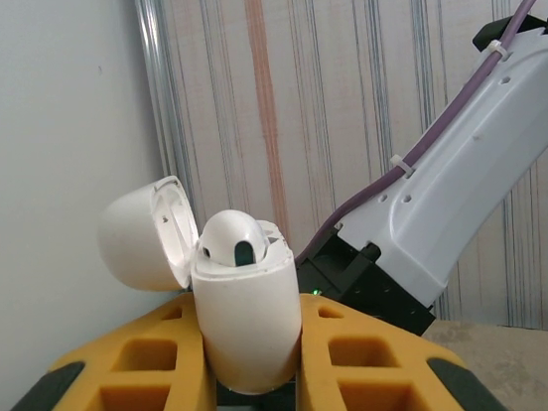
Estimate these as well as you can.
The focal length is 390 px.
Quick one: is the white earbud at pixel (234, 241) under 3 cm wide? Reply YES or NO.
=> YES
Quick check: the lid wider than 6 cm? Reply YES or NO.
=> NO
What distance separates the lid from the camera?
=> 7.4 cm
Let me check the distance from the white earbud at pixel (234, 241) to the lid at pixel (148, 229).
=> 1.7 cm
